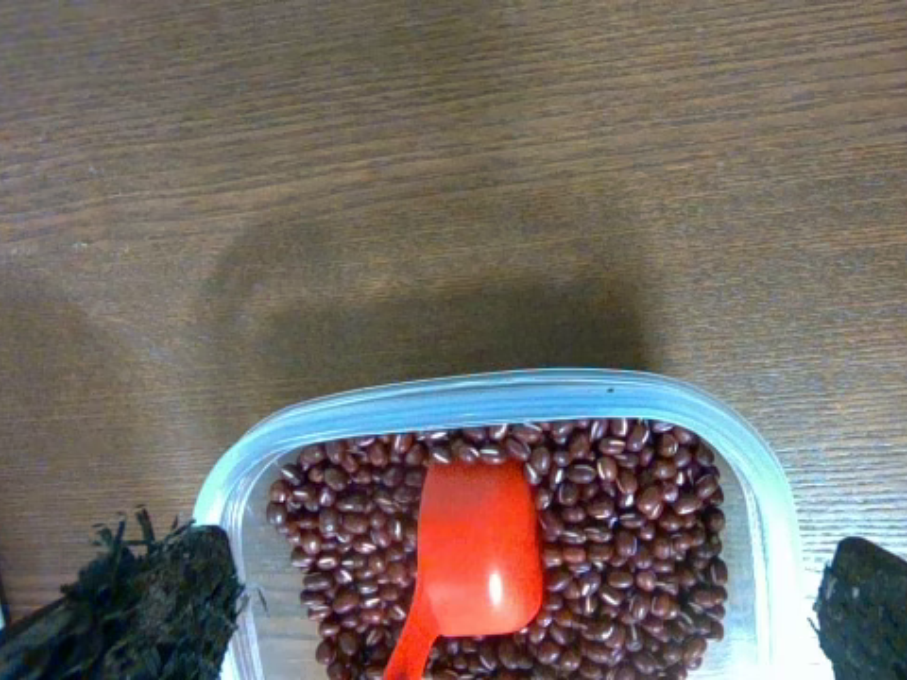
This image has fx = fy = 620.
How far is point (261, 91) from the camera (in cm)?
22.8
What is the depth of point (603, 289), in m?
0.222
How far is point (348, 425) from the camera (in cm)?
16.3
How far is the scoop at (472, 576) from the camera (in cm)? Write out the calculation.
Physical span: about 3.7 cm
Endpoints: (418, 565), (542, 591)
Span in the image = sqrt((542 - 418)^2 + (591 - 565)^2) = 127 px
Depth = focal length * physical span / span in the image = 620 * 3.7 / 127 = 18.1 cm
